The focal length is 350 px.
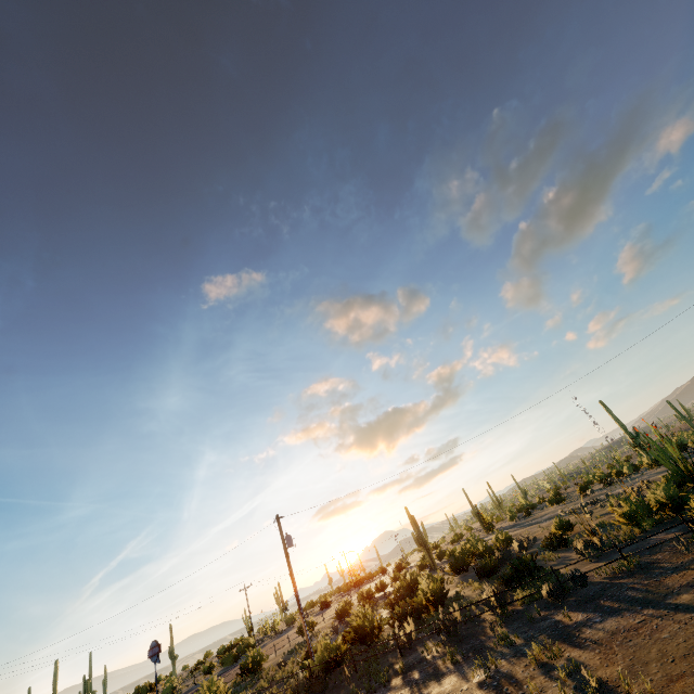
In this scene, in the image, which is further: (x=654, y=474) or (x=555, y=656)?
(x=654, y=474)

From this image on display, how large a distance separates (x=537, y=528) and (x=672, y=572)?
3404cm

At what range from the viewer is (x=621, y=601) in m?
11.1

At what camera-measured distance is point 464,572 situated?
3291cm

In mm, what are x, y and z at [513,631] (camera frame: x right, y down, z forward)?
(6150, 10517, 12820)

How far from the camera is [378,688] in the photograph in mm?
13352

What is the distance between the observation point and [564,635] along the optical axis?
34.7 ft

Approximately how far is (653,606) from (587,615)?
2090 mm

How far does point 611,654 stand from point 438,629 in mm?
10417

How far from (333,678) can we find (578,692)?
14.5m

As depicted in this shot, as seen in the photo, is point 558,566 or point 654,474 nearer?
point 558,566

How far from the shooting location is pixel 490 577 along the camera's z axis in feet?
77.8

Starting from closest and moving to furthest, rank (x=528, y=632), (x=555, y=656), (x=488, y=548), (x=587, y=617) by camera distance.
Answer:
(x=555, y=656), (x=587, y=617), (x=528, y=632), (x=488, y=548)

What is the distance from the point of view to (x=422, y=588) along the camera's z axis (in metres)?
21.2

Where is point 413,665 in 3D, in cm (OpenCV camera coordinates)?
(272, 1297, 1414)

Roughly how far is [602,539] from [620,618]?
389 inches

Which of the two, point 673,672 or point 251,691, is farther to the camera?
point 251,691

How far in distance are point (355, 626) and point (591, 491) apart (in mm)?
47094

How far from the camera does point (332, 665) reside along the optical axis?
17969mm

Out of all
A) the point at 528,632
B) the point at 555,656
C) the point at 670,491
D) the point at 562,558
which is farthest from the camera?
the point at 562,558

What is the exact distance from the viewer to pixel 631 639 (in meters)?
8.70

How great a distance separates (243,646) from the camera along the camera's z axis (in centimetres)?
4716

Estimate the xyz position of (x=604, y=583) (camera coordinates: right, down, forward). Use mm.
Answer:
(9956, 9159, 13414)
